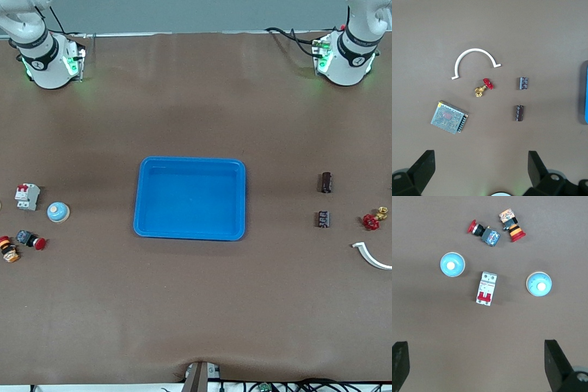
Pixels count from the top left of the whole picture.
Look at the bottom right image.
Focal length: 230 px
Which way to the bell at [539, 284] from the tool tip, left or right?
right
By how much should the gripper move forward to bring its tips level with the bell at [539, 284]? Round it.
about 15 inches
